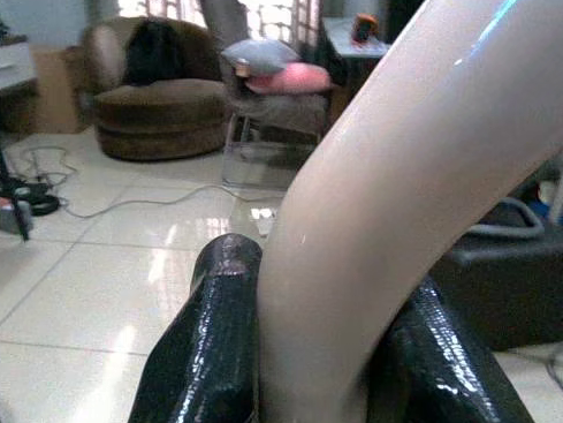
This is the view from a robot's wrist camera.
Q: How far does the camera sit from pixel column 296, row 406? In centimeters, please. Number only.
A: 7.2
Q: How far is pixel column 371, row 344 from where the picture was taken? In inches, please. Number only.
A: 2.7
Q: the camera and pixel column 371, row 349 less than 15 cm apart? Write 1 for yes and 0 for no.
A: 1
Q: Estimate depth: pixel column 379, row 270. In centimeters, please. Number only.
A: 6.1
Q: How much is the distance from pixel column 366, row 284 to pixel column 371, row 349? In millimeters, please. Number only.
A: 13
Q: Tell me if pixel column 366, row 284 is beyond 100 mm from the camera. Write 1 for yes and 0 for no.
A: 0
